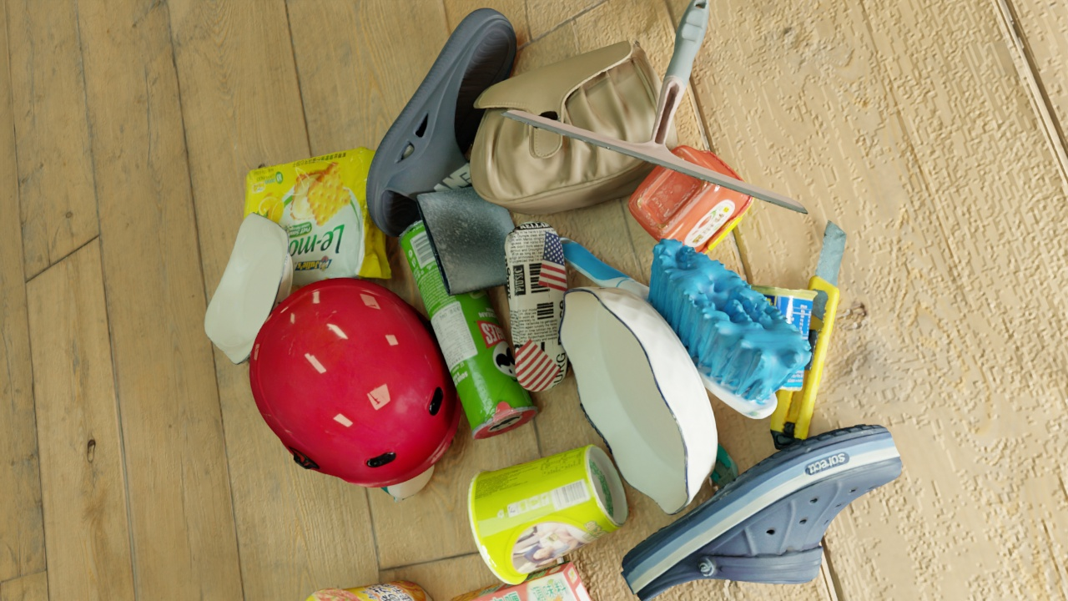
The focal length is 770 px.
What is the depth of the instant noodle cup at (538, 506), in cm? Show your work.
Edge pixels: (473, 537), (624, 486)
Physical size parallel to the image plane ≈ 15.0 cm
Size in pixels = sqrt((624 - 473)^2 + (537 - 486)^2) = 159 px
Distance = focal length * physical size / size in pixels = 770 * 15.0 / 159 = 72.6 cm
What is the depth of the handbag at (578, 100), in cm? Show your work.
Edge pixels: (475, 106), (656, 106)
Physical size parallel to the image plane ≈ 17.7 cm
Size in pixels = 656 - 475 = 181 px
Distance = focal length * physical size / size in pixels = 770 * 17.7 / 181 = 75.3 cm
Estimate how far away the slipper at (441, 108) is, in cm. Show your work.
Edge pixels: (509, 21), (375, 225)
Physical size parallel to the image plane ≈ 26.1 cm
Size in pixels = sqrt((509 - 375)^2 + (225 - 21)^2) = 244 px
Distance = focal length * physical size / size in pixels = 770 * 26.1 / 244 = 82.4 cm
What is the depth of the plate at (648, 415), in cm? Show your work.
Edge pixels: (568, 291), (693, 500)
Physical size parallel to the image plane ≈ 20.8 cm
Size in pixels = sqrt((693 - 568)^2 + (500 - 291)^2) = 244 px
Distance = focal length * physical size / size in pixels = 770 * 20.8 / 244 = 65.6 cm
